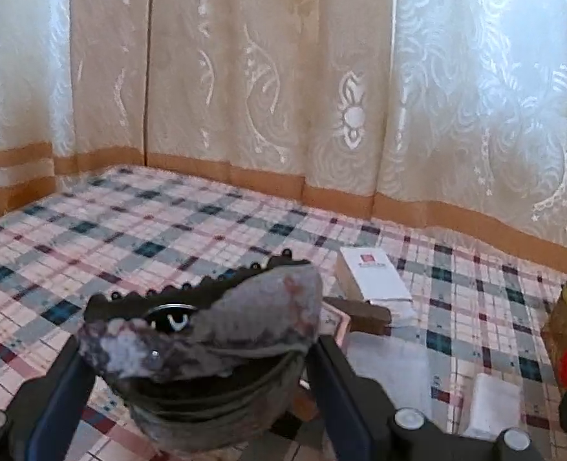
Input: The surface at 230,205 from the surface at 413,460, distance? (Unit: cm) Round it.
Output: 40
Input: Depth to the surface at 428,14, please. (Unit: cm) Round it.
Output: 33
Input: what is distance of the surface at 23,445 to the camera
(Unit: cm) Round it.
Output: 6
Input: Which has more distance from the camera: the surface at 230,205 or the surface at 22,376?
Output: surface at 230,205
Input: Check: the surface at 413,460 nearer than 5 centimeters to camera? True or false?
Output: false
